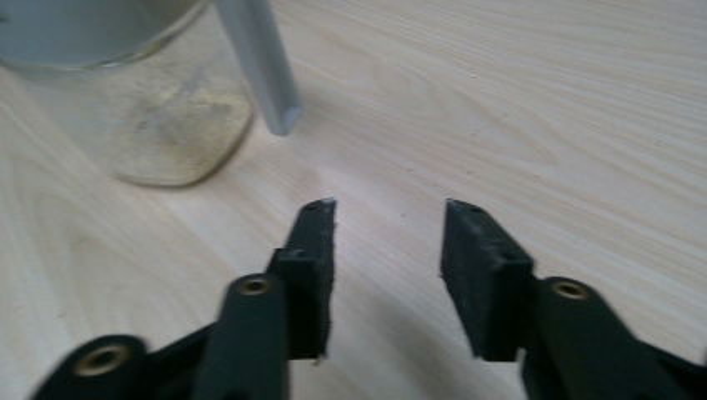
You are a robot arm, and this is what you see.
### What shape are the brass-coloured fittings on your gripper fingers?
They are circular, like small rings.

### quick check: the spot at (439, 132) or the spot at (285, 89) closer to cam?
The spot at (285, 89)

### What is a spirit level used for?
It is used to check whether a surface is perfectly horizontal or vertical.

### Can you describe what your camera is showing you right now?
My two black gripper fingers are held open above a pale wood-grain surface. At the upper left is a clear container with a grey upper part and a grey handle-like piece, and there is some beige material at its bottom. A few small specks are scattered on the surface.

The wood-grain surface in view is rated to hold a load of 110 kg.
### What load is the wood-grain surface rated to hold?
110 kg.

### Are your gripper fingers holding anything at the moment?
No, there is nothing between my fingers.

